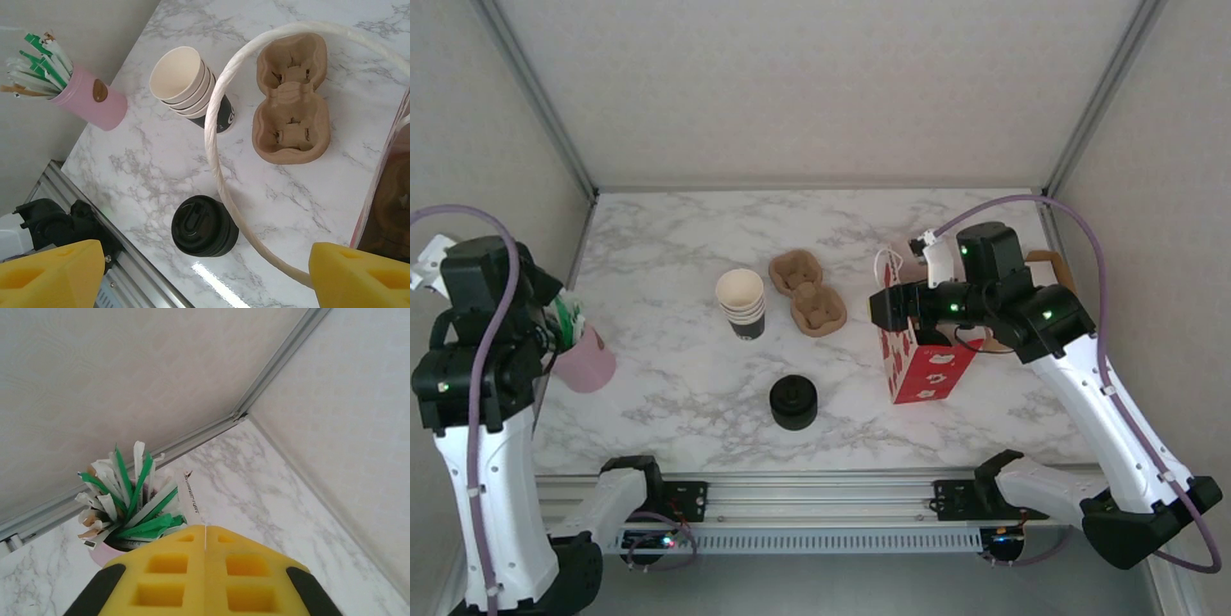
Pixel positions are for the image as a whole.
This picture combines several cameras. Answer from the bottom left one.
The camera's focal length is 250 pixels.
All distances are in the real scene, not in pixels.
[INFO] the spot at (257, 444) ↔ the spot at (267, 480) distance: 11.3 centimetres
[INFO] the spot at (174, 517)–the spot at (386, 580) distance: 67.0 centimetres
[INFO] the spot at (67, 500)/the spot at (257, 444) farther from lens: the spot at (257, 444)
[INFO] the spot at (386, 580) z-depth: 66.1 centimetres
